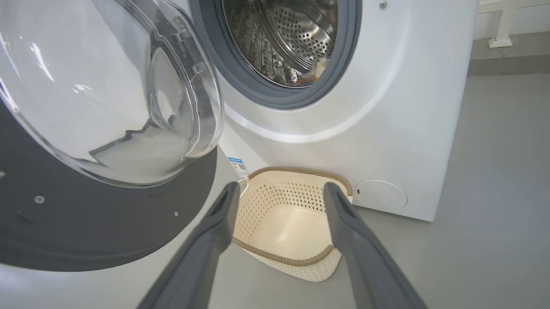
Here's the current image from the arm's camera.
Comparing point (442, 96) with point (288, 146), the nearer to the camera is point (442, 96).
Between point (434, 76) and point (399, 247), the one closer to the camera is point (434, 76).
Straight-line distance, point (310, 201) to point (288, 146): 6.5 inches.
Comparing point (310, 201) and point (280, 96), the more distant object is point (310, 201).
